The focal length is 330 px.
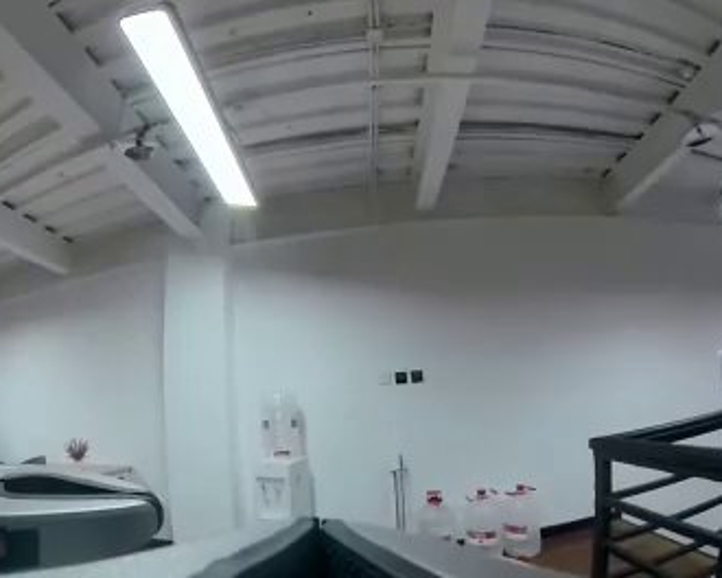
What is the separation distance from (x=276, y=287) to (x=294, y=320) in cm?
28.8

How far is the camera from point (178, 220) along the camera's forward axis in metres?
2.159

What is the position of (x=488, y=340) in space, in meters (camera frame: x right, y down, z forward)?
(0.920, 0.343, 2.301)

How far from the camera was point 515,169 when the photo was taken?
2.557 m

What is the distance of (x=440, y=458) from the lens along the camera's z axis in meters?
2.049

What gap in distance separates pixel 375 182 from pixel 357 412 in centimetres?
170.1

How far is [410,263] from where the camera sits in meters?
2.457

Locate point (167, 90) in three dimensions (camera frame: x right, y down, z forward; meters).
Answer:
(-0.682, -0.775, 1.058)

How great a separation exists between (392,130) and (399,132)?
0.045 meters

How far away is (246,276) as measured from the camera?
7.990 feet

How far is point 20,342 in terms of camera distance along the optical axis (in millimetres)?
2228

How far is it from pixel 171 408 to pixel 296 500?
1.091 meters

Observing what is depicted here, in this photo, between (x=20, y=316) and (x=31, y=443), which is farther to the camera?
(x=20, y=316)

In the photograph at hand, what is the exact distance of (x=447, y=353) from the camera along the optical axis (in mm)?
2278

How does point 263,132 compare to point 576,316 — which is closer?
point 263,132

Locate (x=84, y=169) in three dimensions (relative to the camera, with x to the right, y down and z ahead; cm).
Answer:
(-185.9, -93.3, 182.9)

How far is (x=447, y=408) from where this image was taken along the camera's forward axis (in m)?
2.163

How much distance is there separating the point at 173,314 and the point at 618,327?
341.2cm

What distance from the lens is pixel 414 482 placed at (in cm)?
199.0

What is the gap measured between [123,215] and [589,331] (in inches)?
150.71
